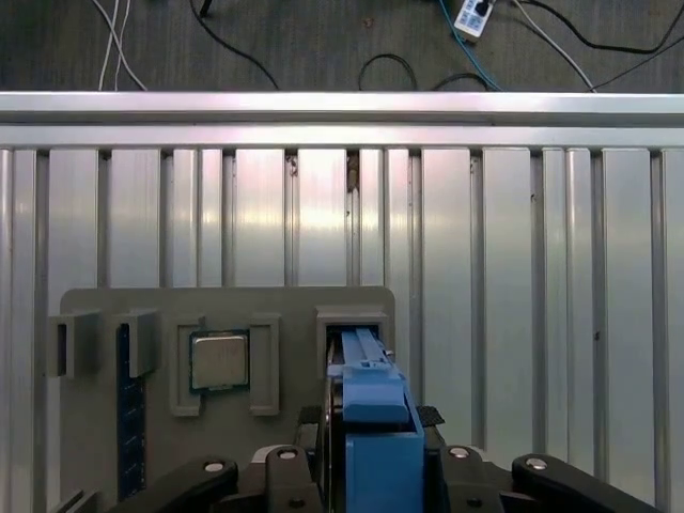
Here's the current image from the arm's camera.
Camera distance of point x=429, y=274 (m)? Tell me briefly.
It's roughly 0.272 metres from the lens.
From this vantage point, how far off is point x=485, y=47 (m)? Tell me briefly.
That's 1.134 metres.
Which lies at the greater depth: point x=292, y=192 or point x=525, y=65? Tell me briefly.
Point x=525, y=65 lies farther out.
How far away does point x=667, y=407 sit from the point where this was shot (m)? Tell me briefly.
About 0.273 metres from the camera.
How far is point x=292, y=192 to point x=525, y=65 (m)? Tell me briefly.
Somewhere around 1.122 metres.
